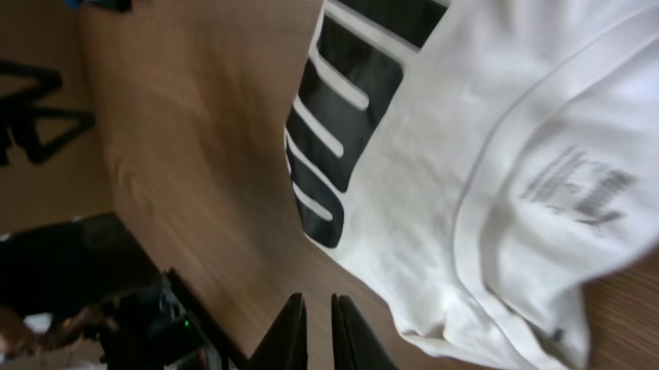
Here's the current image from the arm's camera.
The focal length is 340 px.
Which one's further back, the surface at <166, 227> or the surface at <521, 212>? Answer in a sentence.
My answer is the surface at <166, 227>.

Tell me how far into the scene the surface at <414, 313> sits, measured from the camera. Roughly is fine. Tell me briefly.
Somewhere near 21 centimeters.

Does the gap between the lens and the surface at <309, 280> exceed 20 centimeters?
Yes

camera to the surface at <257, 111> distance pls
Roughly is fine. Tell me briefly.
Roughly 33 centimeters.

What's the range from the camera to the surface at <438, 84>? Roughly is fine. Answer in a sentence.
I'd say 16 centimeters.

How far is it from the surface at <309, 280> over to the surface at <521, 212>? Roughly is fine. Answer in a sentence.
It's about 23 centimeters.

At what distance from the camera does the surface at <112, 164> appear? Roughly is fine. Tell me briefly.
79 centimeters, roughly.

